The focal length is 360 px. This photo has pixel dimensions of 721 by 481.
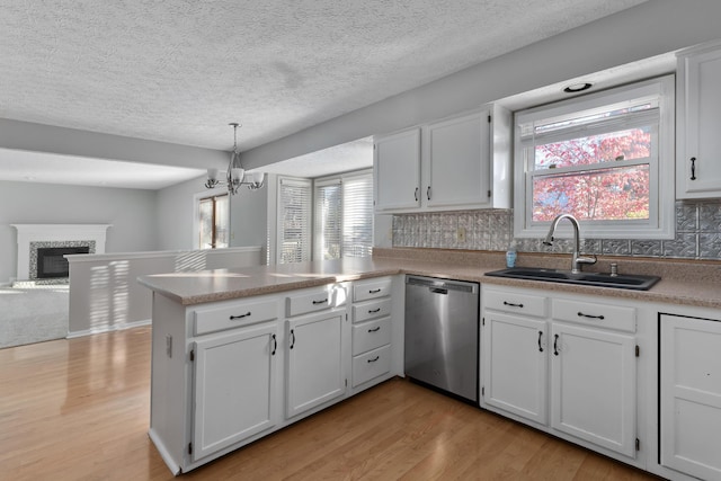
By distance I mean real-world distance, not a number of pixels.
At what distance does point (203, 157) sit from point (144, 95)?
203 centimetres

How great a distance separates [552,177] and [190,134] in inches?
162

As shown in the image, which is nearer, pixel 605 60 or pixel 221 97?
pixel 605 60

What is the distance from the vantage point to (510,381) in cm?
220

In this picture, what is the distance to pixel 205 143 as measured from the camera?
5047 mm

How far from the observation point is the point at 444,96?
2971 millimetres

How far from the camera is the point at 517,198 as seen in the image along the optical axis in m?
2.81

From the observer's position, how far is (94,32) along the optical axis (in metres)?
2.24

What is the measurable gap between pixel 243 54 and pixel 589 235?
2739 millimetres

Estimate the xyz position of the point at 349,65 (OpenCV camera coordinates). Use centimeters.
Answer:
(-8, -133, 275)

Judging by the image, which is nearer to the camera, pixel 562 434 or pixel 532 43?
pixel 562 434

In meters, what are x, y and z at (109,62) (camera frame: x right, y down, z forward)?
(-1.84, -1.31, 2.65)

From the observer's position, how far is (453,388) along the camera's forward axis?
98.7 inches

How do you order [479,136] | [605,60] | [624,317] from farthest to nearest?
[479,136]
[605,60]
[624,317]

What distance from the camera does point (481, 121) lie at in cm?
267

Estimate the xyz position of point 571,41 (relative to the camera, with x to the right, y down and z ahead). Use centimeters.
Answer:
(132, -124, 225)

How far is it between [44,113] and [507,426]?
500 cm

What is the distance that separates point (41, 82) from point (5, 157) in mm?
3165

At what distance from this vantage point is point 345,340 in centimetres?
247

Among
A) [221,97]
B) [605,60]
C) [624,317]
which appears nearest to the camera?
[624,317]

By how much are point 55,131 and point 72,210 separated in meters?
5.67

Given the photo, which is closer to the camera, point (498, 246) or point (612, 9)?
point (612, 9)

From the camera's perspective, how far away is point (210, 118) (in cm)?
395
